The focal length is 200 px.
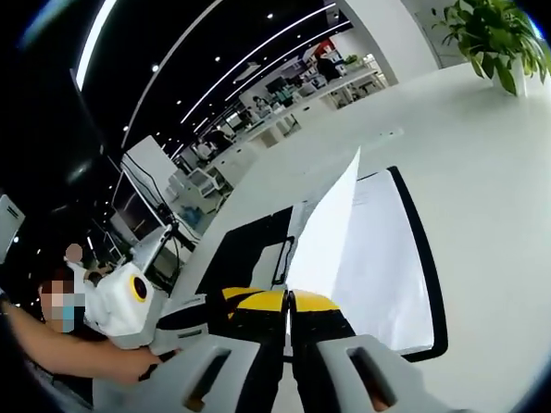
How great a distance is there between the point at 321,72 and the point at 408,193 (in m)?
4.561

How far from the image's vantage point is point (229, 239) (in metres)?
0.540

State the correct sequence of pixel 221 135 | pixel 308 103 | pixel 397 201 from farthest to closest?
pixel 221 135
pixel 308 103
pixel 397 201

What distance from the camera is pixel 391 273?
17.7 cm

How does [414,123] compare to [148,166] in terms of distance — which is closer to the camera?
[414,123]

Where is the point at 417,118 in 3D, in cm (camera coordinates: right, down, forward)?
(37.4, -23.5, 38.1)

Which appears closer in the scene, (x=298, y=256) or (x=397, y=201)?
(x=298, y=256)

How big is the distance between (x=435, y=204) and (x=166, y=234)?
0.673 meters

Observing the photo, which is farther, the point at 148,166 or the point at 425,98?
the point at 148,166

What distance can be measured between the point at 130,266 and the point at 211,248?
1.421ft

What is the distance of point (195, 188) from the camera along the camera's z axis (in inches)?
132.41

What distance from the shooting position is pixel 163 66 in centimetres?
207.1

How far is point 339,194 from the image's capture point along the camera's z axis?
183 mm

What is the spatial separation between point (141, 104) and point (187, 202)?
2203mm

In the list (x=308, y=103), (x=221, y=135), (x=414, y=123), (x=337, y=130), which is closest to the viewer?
(x=414, y=123)

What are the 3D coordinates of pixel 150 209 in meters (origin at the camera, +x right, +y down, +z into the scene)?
(-0.400, 0.010, 0.535)

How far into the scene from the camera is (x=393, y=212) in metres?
0.241

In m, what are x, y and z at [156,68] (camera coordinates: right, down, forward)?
(-1.786, -2.038, 1.947)

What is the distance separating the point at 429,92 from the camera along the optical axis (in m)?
0.444

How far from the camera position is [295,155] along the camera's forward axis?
0.743 metres

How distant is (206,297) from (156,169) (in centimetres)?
469.0

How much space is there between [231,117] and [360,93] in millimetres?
3743

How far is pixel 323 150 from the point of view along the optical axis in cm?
59.8
